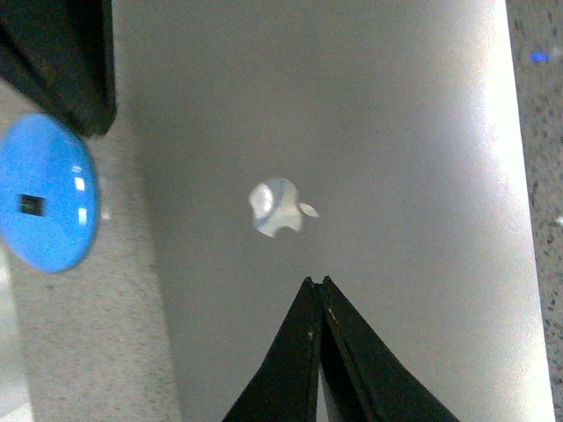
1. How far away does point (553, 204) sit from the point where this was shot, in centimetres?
13.6 centimetres
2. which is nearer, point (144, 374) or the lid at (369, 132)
the lid at (369, 132)
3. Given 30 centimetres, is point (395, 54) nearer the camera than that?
yes
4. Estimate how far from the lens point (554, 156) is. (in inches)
5.3 inches
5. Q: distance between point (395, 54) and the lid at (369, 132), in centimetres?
3.5 centimetres
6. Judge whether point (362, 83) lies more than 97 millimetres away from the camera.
yes
